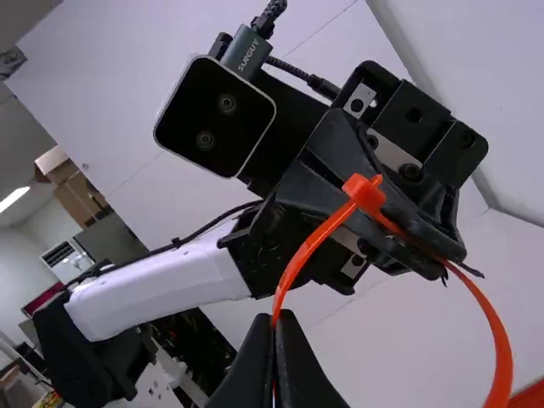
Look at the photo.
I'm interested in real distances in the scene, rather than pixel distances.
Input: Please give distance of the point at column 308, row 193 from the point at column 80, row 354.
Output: Around 300 mm
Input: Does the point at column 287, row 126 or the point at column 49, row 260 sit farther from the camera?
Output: The point at column 49, row 260
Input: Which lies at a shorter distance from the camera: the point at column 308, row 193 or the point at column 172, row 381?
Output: The point at column 308, row 193
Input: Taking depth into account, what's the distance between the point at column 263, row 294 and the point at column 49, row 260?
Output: Around 5762 mm
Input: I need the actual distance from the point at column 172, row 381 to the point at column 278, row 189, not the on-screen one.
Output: Around 1175 mm
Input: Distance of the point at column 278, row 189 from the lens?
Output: Around 149 mm
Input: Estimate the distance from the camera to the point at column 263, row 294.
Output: Around 260 mm
